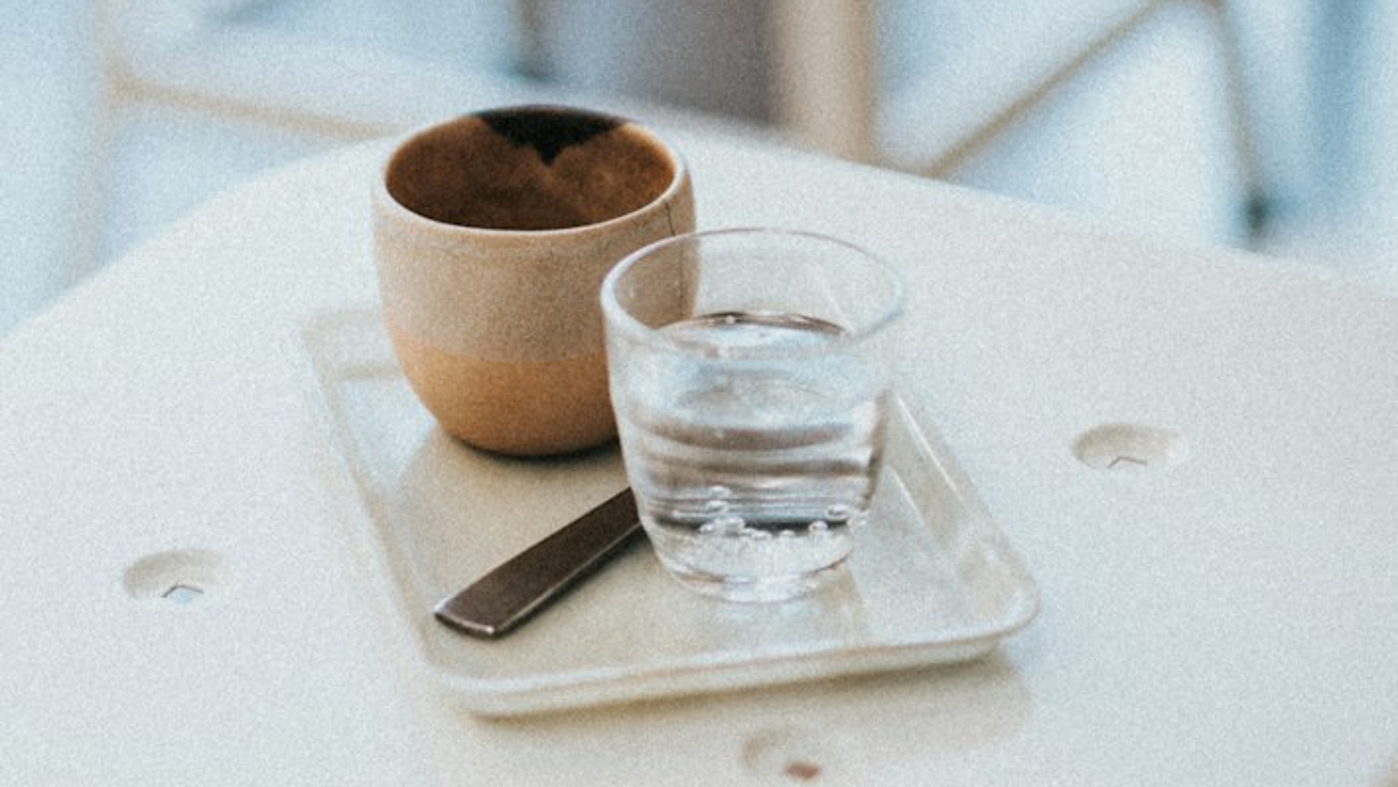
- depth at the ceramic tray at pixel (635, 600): 4 ft
